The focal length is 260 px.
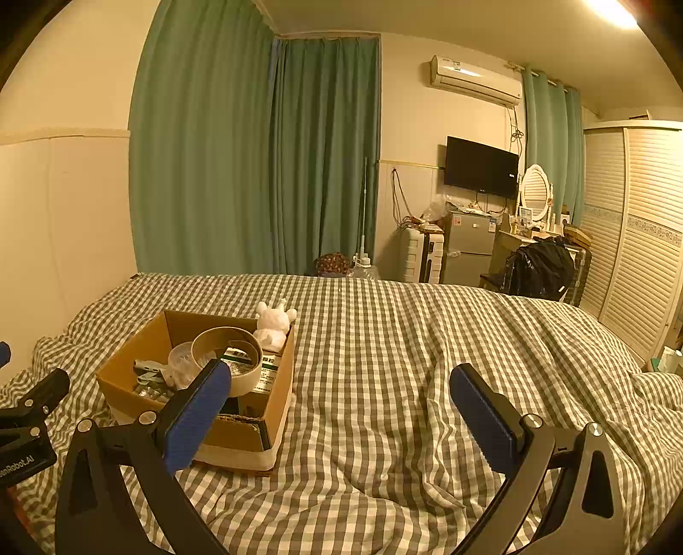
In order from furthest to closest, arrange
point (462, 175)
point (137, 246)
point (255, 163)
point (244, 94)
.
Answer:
point (462, 175)
point (255, 163)
point (244, 94)
point (137, 246)

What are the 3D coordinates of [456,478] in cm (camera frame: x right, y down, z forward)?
(12.5, 20.9, 20.9)

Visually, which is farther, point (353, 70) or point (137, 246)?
point (353, 70)

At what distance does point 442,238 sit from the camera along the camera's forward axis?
1785mm

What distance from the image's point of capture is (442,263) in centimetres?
190.4

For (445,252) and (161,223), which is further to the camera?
(445,252)

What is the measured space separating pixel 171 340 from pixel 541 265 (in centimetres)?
151.8

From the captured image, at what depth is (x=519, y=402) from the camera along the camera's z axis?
0.977 feet

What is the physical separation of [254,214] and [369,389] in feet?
5.887

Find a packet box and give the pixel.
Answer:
(267, 371)

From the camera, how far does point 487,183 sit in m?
1.935

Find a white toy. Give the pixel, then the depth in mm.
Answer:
(273, 326), 330 mm

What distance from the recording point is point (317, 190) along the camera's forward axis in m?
2.209

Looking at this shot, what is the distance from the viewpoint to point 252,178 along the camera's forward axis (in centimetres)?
174.0

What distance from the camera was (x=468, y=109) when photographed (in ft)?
5.792

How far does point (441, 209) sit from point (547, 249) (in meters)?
1.037

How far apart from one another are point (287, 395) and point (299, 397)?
45mm

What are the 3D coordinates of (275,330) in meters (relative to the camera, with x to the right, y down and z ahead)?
(-0.085, 0.057, 0.330)

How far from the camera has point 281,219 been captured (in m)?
2.262
